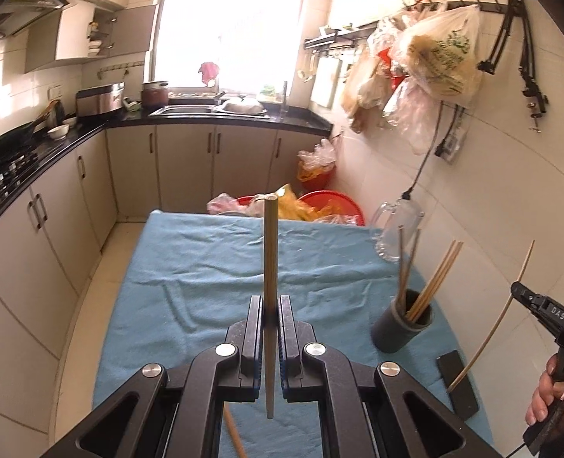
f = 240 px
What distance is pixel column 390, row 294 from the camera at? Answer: 492 millimetres
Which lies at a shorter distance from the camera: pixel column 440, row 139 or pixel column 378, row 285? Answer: Pixel column 378, row 285
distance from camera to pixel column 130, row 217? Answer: 1527 millimetres
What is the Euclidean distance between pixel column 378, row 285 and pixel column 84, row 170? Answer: 1430 millimetres
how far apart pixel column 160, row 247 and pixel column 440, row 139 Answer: 842 millimetres
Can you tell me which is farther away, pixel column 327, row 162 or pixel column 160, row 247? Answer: Pixel column 327, row 162
